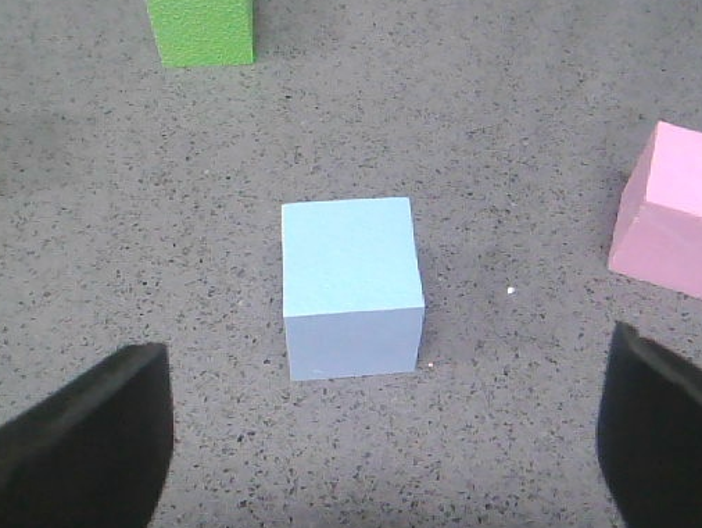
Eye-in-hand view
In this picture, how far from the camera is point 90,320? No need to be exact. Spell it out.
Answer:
fourteen inches
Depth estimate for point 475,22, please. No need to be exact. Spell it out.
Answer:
nineteen inches
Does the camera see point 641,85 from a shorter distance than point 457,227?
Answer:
nope
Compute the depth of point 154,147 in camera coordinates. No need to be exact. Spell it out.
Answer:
sixteen inches
